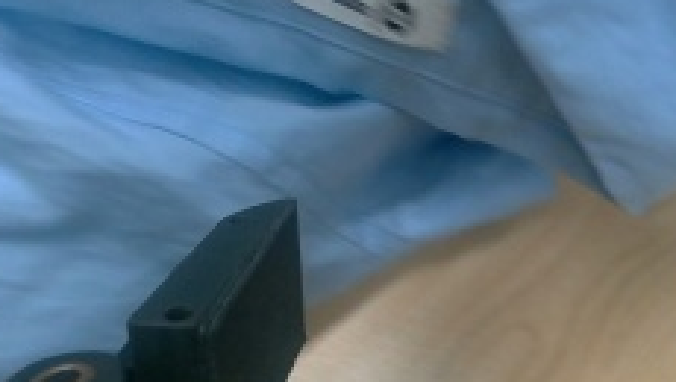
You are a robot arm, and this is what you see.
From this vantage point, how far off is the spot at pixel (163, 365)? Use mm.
69mm
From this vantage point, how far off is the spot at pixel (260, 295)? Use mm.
82mm
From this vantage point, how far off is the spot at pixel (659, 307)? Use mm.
157mm
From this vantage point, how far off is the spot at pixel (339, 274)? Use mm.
160mm
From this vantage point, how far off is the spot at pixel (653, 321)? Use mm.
155mm
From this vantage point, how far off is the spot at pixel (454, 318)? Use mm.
157mm
